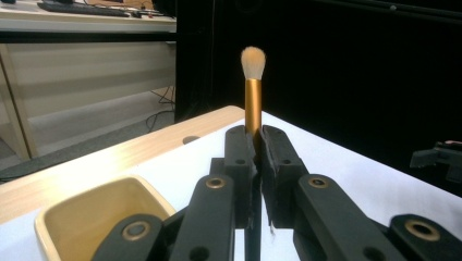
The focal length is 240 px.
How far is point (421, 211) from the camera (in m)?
0.409
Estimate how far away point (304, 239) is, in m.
0.072
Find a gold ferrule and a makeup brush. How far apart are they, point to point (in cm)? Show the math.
Gold ferrule: pixel (254, 95), depth ≈ 9.7 cm
Makeup brush: pixel (252, 122), depth ≈ 10.1 cm
Difference in the image plane ≈ 1.1 cm
Depth difference = 10.1 - 9.7 = 0.4 cm
Straight-line distance = √(difference in the image plane² + depth difference²) = √(1.1² + 0.4²) = 1.2 cm
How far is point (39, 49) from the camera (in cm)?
112.5
